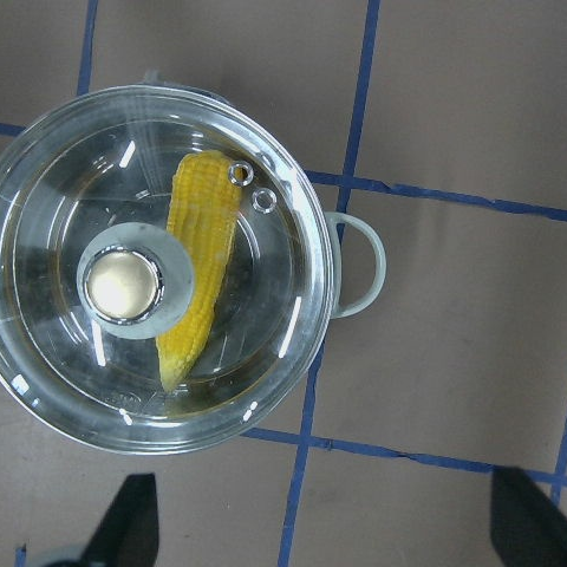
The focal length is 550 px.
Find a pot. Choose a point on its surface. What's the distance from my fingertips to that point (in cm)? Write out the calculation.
Where the fingertips would meet: pixel (320, 481), depth ≈ 16.0 cm
Pot: pixel (84, 278), depth ≈ 30.4 cm
Forward = object depth - fingertip depth = 30.4 - 16.0 = 14.4 cm
Right of the fingertips ≈ -12.0 cm
Down from the fingertips ≈ -6.1 cm
Total distance = √(forward² + right² + down²) = √(14.4² + (-12.0)² + (-6.1)²) = 19.7 cm
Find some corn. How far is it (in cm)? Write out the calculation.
Position in the image: (204, 201)
Edge pixels: (182, 381), (211, 150)
Apparent size = √((211 - 182)² + (381 - 150)²) = 233 px
Real size ≈ 17.5 cm
Depth = focal length × real size / apparent size = 550 × 17.5 / 233 = 41.3 cm
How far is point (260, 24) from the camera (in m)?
0.474
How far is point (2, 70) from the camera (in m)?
0.481
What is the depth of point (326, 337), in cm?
49.7
